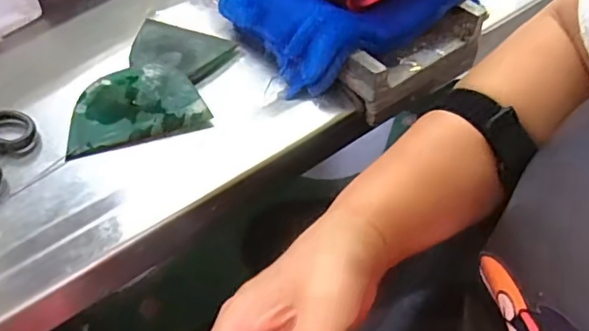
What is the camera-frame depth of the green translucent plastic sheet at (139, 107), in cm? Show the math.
Edges: (65, 152), (213, 117)
Actual span across the line of sight ≈ 10.5 cm
Span in the image = √((213 - 65)² + (152 - 117)²) = 152 px
Focal length ≈ 530 px
Depth = focal length · actual span / span in the image = 530 · 10.5 / 152 = 36.6 cm
